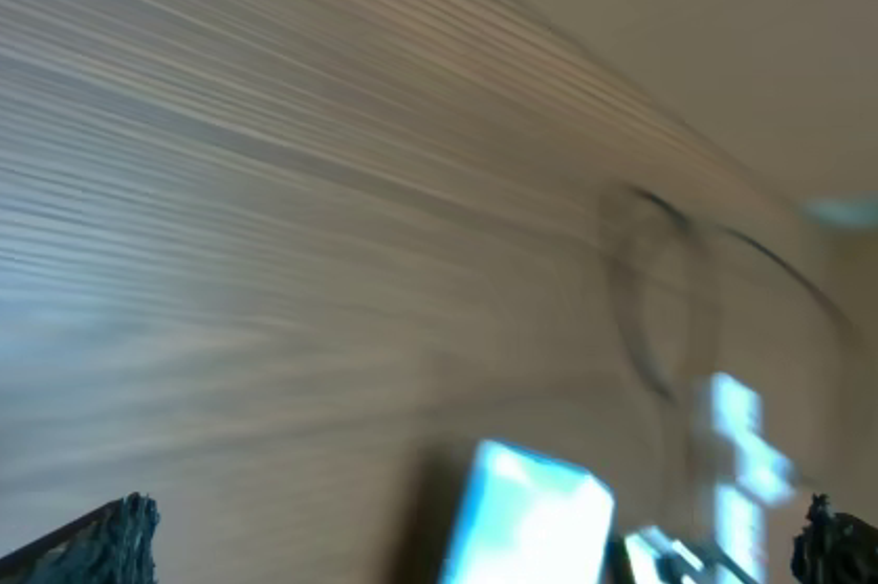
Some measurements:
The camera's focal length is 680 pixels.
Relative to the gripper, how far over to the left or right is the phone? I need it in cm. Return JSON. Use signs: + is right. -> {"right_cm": 1.7}
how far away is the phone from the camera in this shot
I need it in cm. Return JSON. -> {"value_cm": 34.1}
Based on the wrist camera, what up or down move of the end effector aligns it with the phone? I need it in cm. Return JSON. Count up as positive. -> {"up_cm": -20.5}
